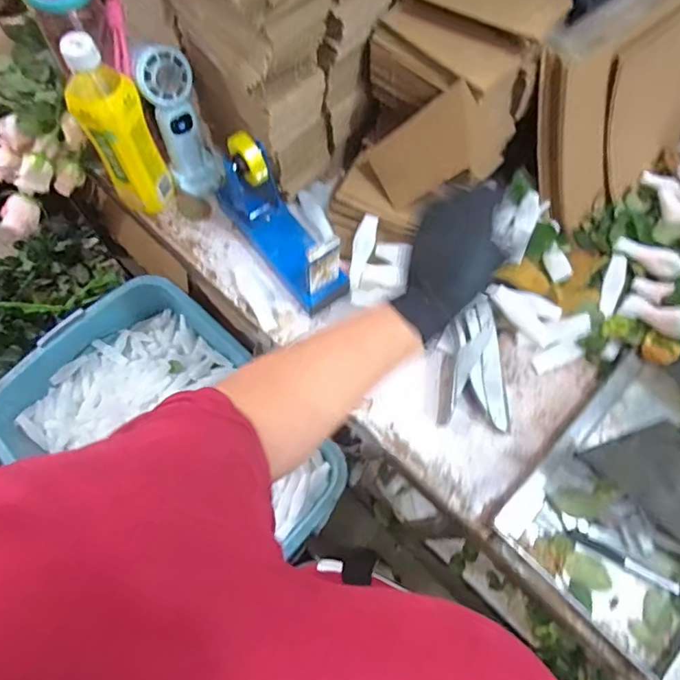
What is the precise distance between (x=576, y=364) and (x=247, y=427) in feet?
1.487

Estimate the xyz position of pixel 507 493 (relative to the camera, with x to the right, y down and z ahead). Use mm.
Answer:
(185, 169, 555)

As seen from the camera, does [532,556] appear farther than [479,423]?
No

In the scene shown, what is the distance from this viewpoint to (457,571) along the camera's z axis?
3.562ft

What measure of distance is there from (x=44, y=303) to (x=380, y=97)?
5.121ft

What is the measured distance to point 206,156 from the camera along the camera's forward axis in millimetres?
689

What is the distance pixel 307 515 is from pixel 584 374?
61.8cm

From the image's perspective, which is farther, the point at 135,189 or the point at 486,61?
the point at 135,189

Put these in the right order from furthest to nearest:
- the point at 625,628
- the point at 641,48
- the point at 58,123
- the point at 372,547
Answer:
the point at 372,547, the point at 58,123, the point at 641,48, the point at 625,628

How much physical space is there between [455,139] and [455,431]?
32.3 cm

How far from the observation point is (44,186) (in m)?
0.713

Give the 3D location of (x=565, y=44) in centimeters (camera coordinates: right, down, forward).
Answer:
(24.1, -31.5, 54.2)

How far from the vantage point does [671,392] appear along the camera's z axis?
579 millimetres

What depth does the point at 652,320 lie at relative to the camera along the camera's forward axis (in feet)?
1.945

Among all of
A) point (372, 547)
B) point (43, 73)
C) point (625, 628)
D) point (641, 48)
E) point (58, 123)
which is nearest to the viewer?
point (625, 628)

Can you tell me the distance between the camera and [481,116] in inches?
21.08

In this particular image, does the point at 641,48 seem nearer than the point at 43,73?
Yes

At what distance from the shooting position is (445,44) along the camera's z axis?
53.2 cm

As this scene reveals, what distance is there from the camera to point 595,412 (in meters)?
0.568

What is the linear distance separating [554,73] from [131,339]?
41.69 inches

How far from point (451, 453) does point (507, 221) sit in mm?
296

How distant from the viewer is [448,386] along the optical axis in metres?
0.592

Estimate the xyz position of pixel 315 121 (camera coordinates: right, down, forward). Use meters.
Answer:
(-0.029, -0.256, 0.599)
